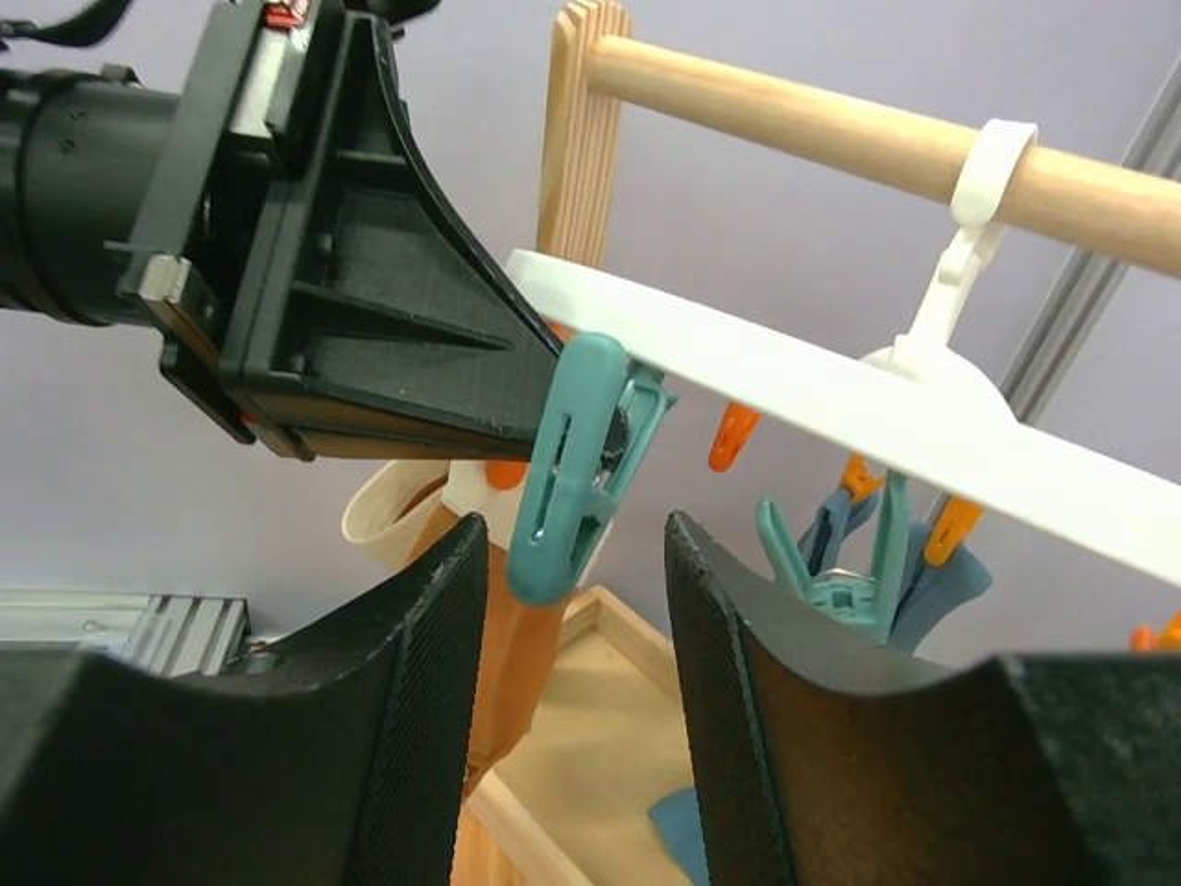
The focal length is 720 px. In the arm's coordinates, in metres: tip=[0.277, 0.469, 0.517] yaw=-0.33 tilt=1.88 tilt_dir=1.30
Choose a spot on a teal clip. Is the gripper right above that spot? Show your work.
Teal clip: pixel (572, 497)
Where the gripper would land: (577, 537)
Offset right in the image ≈ -0.003 m
Offset up in the image ≈ 0.002 m
Image right, in the arm's axes = (cos(yaw), sin(yaw)) = (cos(-0.33), sin(-0.33)) = (0.946, -0.324)
Image up, in the arm's axes = (-sin(yaw), cos(yaw)) = (0.324, 0.946)
Move = offset right × image right + offset up × image up = -0.003 × (0.946, -0.324) + 0.002 × (0.324, 0.946) = (-0.002, 0.003) m
Goal = tip + move = (0.277, 0.469) + (-0.002, 0.003) = (0.275, 0.472) m
Distance to move = √((-0.002)² + 0.003²) = 0.004 m
Lined up (within 0.02 m)? 0.004 < 0.02, so yes
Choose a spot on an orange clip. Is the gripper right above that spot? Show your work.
Orange clip: pixel (956, 521)
Where the gripper would land: (577, 537)
Offset right in the image ≈ 0.240 m
Offset up in the image ≈ 0.211 m
Image right, in the arm's axes = (cos(yaw), sin(yaw)) = (cos(-0.33), sin(-0.33)) = (0.946, -0.324)
Image up, in the arm's axes = (-sin(yaw), cos(yaw)) = (0.324, 0.946)
Move = offset right × image right + offset up × image up = 0.240 × (0.946, -0.324) + 0.211 × (0.324, 0.946) = (0.295, 0.122) m
Goal = tip + move = (0.277, 0.469) + (0.295, 0.122) = (0.572, 0.591) m
Distance to move = √(0.295² + 0.122²) = 0.319 m
Lined up (within 0.02 m)? 0.319 ≥ 0.02, so no
